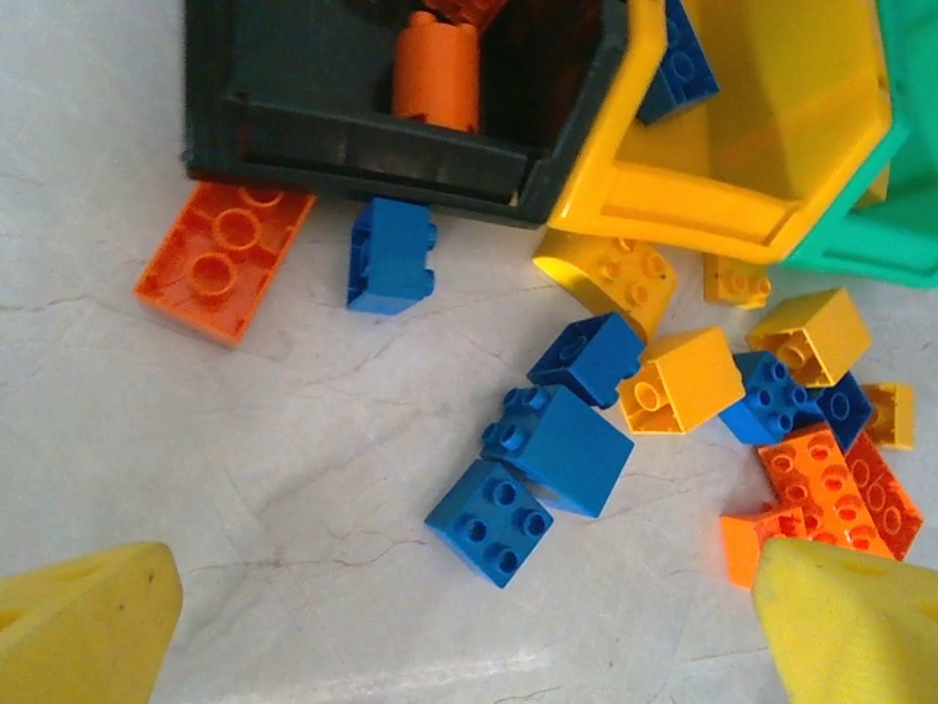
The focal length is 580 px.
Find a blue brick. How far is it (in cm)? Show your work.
Position in the image: (490, 519)
Edge pixels: (453, 487), (530, 553)
Size in the image = sqrt((530 - 453)^2 + (553 - 487)^2) = 101 px
Actual size: about 3.6 cm
Distance = focal length * actual size / size in the image = 580 * 3.6 / 101 = 20.7 cm
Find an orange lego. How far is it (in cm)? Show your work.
Position in the image: (216, 263)
Edge pixels: (183, 322), (254, 188)
Size in the image = sqrt((254 - 183)^2 + (322 - 188)^2) = 152 px
Actual size: about 4.7 cm
Distance = focal length * actual size / size in the image = 580 * 4.7 / 152 = 17.9 cm
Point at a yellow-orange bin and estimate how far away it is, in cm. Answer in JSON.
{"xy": [793, 50], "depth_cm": 24.1}
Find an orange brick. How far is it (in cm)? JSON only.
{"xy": [894, 512], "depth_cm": 28.2}
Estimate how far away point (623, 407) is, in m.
0.25
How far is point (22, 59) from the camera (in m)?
0.17
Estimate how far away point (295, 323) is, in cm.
19.9
